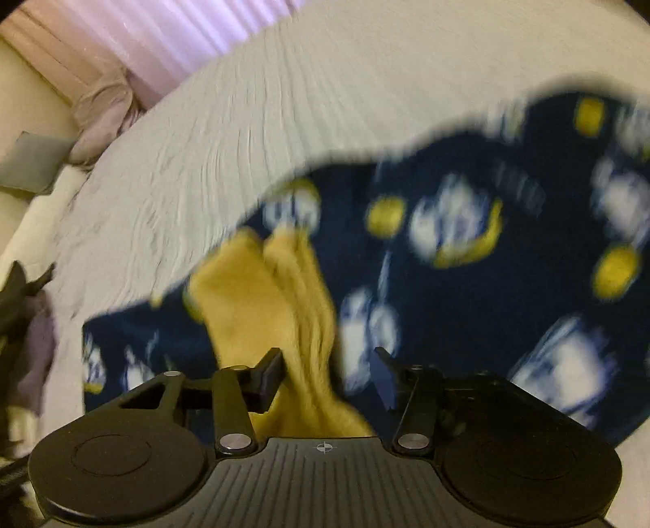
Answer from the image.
**Check which of the spot at pixel <145, 250> and the spot at pixel <378, 258> is farther from the camera. Use a full sentence.**
Depth comparison of the spot at pixel <145, 250> and the spot at pixel <378, 258>: the farther is the spot at pixel <145, 250>.

**The pillow at <101, 121> vs the spot at pixel <576, 383>: how much deeper into the scene is the first? Use a full sentence.**
The distance from the camera to the pillow at <101, 121> exceeds that to the spot at pixel <576, 383> by 0.916 metres.

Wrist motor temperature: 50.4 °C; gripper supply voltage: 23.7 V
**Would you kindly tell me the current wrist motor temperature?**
The wrist motor temperature is 50.4 °C.

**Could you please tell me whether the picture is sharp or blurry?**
Somewhat blurry

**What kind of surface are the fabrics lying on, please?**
A cream, textured bedspread

**How far off is the pillow at <101, 121> from the spot at pixel <477, 99>? Use a full sentence.**
Between the spot at pixel <477, 99> and the pillow at <101, 121>, the distance is 1.583 metres.

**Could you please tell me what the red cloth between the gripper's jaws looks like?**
The cloth between the jaws is actually mustard yellow rather than red, and it looks soft and bunched up.

**Checking: how far is the spot at pixel <434, 223> from my camera right now? Use a full sentence.**
From the lens, the spot at pixel <434, 223> is about 0.179 metres away.

